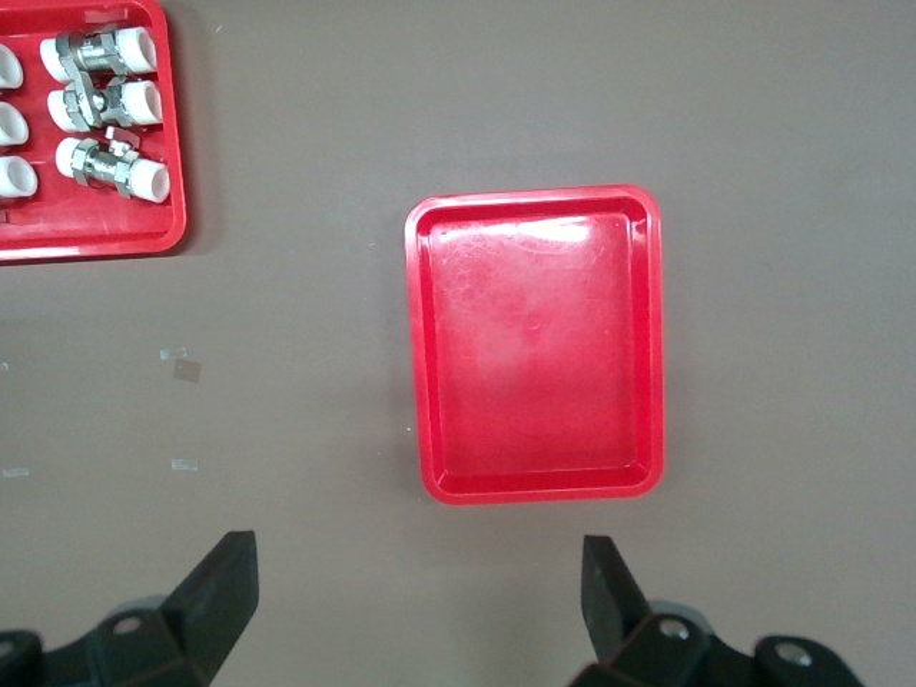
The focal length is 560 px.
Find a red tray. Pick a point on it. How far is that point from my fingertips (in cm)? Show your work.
Where the fingertips would meet: pixel (425, 547), depth ≈ 16.4 cm
Red tray: pixel (536, 285), depth ≈ 60.5 cm
Ahead = object depth − fingertip depth = 60.5 − 16.4 = 44.1 cm
Right of the fingertips ≈ 9.2 cm
Down from the fingertips ≈ -12.5 cm
Distance = √(ahead² + right² + down²) = √(44.1² + 9.2² + (-12.5)²) = 46.8 cm
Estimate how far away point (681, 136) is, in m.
0.583
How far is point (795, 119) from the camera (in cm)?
57.7
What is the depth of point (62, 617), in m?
0.674
